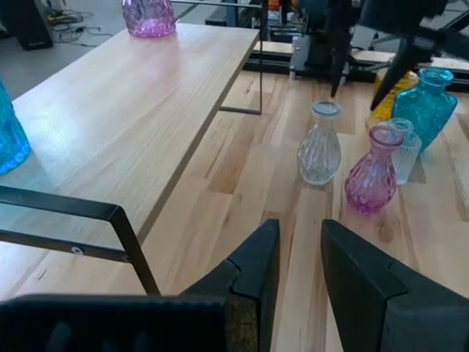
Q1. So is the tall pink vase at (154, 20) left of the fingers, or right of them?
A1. It's left for the tall pink vase at (154, 20).

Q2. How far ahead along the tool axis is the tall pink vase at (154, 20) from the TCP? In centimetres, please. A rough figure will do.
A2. Roughly 39 centimetres ahead of the tips.

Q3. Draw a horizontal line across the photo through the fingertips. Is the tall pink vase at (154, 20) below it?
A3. No.

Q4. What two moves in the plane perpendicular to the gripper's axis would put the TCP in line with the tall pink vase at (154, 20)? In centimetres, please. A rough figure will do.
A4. It's 18 centimetres to the left and 11 centimetres up in the gripper's frame.

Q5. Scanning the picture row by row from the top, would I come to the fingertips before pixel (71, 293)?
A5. Yes.

